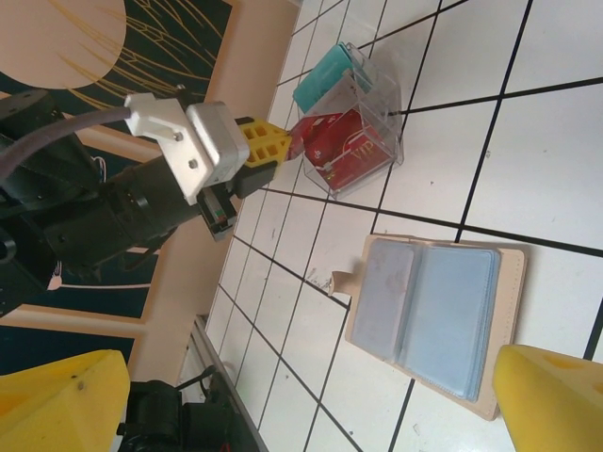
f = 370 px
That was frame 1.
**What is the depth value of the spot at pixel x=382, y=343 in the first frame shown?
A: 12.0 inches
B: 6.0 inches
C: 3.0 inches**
A

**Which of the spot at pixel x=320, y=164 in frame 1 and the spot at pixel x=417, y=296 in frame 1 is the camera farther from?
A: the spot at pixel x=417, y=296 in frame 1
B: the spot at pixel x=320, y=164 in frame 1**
B

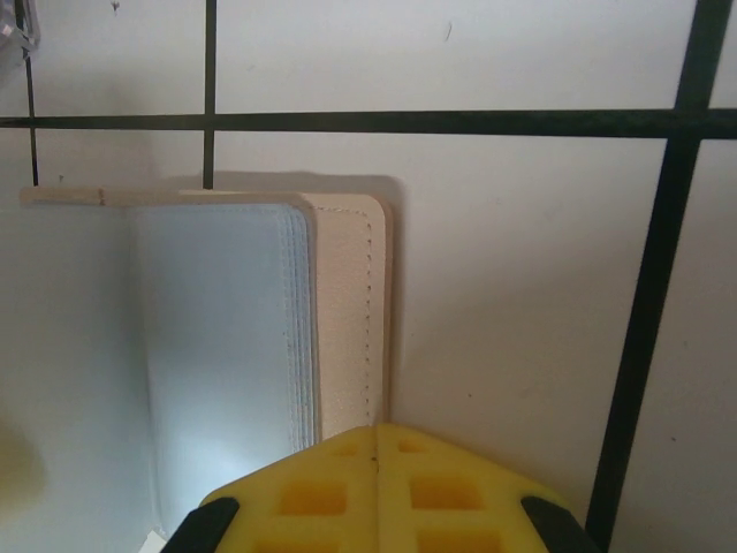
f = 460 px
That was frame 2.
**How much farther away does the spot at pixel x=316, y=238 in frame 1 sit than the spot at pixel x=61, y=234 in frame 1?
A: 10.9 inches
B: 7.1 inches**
B

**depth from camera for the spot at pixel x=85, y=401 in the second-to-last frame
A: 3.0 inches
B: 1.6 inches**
A

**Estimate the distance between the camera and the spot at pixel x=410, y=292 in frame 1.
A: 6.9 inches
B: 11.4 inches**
B

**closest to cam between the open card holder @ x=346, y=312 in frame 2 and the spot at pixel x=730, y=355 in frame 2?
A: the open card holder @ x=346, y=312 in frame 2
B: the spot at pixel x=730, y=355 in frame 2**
B

